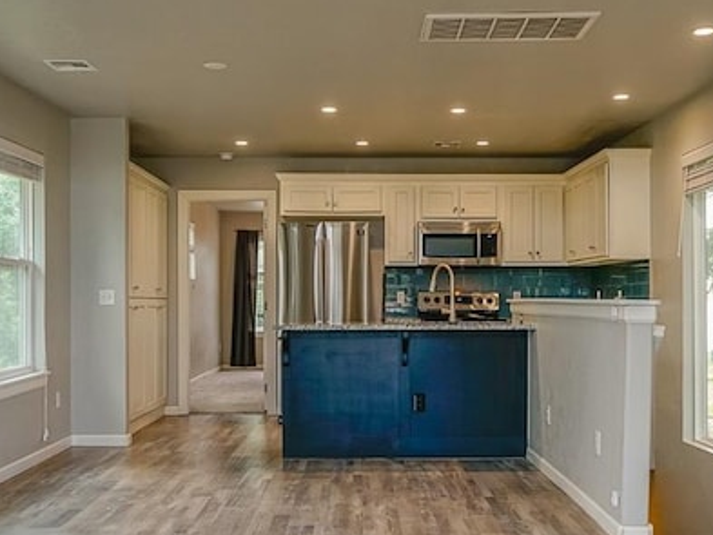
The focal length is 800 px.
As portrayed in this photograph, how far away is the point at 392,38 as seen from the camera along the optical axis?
4173mm

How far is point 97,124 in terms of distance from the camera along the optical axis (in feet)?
20.1

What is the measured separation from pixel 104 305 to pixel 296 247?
6.39 feet

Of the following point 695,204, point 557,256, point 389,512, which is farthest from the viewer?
point 557,256

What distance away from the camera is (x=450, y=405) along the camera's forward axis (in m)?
5.45

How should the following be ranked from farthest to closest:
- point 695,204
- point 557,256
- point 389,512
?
1. point 557,256
2. point 695,204
3. point 389,512

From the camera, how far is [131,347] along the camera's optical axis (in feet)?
21.2

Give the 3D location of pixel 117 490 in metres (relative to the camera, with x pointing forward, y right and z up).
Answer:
(4.64, -1.39, -1.29)

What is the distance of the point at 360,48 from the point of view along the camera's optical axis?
4327 millimetres

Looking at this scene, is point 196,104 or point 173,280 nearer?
point 196,104

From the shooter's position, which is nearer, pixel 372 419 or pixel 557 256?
pixel 372 419

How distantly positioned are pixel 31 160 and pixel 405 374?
2.88 meters

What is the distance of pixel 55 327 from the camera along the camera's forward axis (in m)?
5.79

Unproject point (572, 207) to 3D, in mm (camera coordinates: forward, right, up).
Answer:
(7178, 1927, 533)

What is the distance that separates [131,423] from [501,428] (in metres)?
2.99

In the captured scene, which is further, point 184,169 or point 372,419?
point 184,169

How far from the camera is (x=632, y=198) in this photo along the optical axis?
20.2 feet

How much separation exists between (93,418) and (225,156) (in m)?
2.79

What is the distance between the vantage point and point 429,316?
755 cm

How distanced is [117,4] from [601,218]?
4099 millimetres

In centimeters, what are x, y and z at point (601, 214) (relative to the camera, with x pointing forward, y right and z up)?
(635, 194, 41)

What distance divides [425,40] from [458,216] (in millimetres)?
3267

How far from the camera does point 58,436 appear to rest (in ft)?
19.1
